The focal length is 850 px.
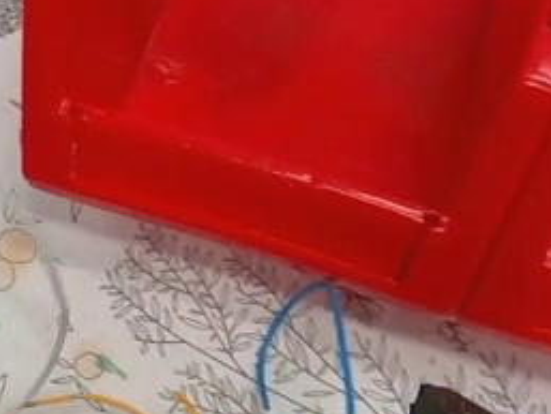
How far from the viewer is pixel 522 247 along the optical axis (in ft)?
0.656

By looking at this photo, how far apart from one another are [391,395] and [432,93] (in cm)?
9.1

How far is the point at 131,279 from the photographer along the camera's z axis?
0.246m

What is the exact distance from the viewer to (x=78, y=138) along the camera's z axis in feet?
0.701

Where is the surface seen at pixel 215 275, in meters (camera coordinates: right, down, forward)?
(-0.018, 0.020, 0.247)

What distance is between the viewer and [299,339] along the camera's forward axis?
24.2 cm

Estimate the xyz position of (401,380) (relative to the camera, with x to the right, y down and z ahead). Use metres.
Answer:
(0.036, 0.049, 0.239)

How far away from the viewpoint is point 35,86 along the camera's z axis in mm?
207

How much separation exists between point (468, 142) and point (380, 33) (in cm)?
6.4

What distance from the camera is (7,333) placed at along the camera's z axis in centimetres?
24.0

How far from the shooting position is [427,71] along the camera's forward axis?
10.39 inches

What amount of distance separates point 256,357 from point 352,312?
0.101 ft

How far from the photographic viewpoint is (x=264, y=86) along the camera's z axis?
0.857ft

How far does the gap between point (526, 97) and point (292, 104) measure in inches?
3.52

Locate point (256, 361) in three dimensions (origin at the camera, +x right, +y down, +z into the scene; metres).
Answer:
(-0.006, 0.044, 0.240)

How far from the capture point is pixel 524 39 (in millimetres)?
194

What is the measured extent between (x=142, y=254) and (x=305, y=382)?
6.1 centimetres
